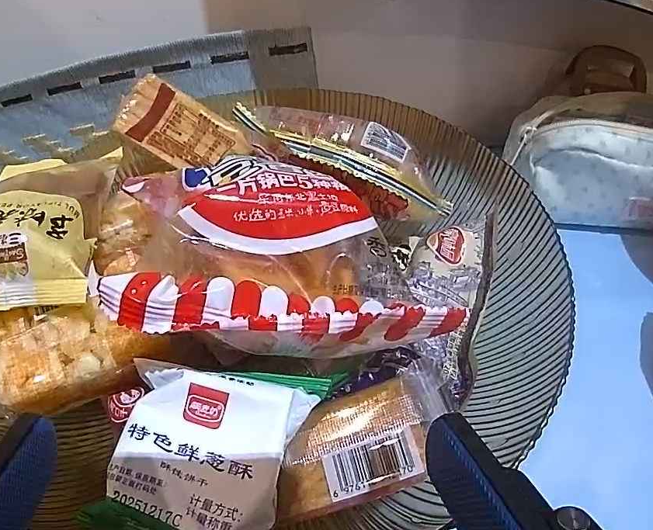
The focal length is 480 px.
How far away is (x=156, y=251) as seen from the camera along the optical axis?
0.138 metres

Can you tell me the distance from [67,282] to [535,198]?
7.82 inches

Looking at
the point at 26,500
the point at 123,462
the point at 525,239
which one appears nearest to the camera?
the point at 26,500

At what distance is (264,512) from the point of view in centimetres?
13.2

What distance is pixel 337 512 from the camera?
149 millimetres

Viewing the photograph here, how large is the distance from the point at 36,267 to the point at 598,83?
0.378 metres

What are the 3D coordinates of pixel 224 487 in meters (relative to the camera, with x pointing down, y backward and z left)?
(0.068, -0.132, 0.029)

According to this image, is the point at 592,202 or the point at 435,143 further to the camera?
the point at 592,202

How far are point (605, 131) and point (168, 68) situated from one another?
28.8 centimetres

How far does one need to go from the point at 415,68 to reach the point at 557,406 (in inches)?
10.17

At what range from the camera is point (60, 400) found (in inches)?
6.13

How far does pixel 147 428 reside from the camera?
13.9 centimetres

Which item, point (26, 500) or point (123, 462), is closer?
point (26, 500)

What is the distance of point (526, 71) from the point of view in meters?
0.343

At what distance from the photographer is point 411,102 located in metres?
0.366

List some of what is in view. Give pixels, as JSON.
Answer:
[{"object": "round ribbed glass plate", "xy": [527, 233]}]

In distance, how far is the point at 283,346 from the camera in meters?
0.143

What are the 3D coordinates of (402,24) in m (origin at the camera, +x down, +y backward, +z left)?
(-0.175, -0.321, -0.062)
